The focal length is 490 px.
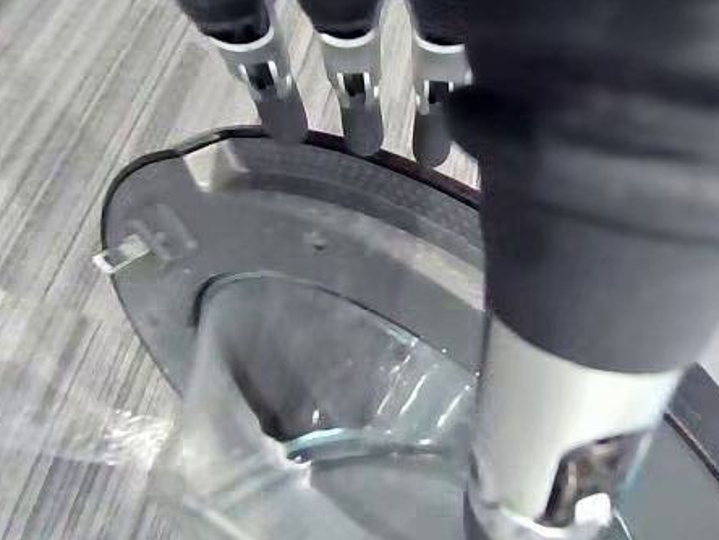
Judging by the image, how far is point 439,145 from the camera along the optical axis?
15.1cm

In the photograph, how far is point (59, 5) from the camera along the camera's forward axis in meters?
0.712

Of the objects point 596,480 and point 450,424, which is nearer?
point 596,480

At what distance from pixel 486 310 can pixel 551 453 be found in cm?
2.8

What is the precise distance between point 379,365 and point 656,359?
0.140 meters

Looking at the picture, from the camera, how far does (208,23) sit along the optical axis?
11.1cm

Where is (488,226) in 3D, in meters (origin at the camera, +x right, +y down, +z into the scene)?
(0.020, -0.007, 0.074)

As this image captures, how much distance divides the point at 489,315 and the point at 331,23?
78mm

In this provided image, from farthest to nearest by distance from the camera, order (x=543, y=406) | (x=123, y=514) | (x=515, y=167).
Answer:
(x=123, y=514)
(x=543, y=406)
(x=515, y=167)

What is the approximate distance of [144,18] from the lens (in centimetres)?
77.1

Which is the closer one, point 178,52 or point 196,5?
point 196,5

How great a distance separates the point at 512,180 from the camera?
0.201 ft

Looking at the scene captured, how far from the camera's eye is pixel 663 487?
0.459 feet

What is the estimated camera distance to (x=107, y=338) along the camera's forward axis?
25.15 inches

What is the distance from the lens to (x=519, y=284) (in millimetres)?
71

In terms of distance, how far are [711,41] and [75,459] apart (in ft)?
2.252

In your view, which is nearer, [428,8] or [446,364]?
[428,8]

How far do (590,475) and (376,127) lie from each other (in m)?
0.125

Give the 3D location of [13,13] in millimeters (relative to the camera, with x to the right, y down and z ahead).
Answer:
(-436, -328, 680)

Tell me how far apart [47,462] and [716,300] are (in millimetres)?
670

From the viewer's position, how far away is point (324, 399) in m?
0.232

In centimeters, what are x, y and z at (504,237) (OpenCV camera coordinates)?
(2.1, -0.5, 6.9)

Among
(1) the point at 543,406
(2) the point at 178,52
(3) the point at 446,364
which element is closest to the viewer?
(1) the point at 543,406
